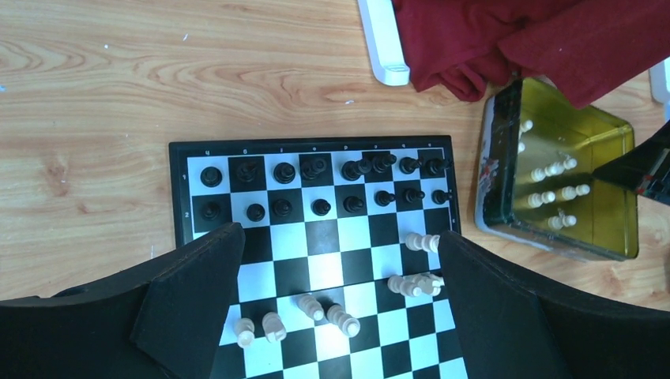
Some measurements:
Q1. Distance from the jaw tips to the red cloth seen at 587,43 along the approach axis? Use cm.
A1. It's 18.6 centimeters.

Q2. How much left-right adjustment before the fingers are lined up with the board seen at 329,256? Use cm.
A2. It's 1.2 centimeters to the left.

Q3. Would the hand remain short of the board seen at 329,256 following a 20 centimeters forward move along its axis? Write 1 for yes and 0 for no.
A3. 0

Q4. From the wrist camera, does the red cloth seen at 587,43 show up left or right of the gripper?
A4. Right, no doubt.

